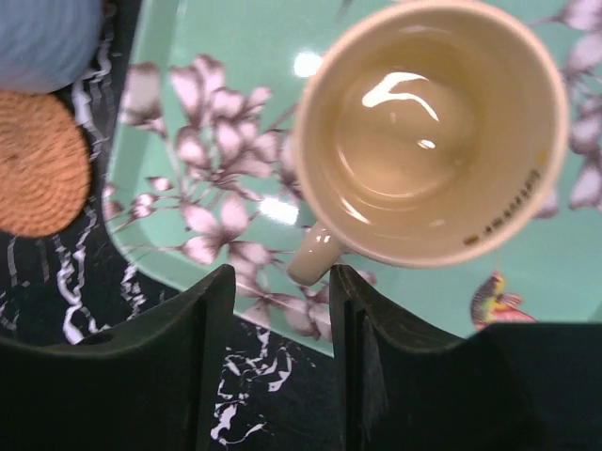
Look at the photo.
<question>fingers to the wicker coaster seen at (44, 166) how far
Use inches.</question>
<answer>Something like 7.7 in.</answer>
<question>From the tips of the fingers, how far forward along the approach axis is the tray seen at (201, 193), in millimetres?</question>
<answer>Something like 83 mm.</answer>
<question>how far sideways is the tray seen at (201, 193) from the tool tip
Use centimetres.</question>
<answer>Just about 5.3 cm to the left.</answer>
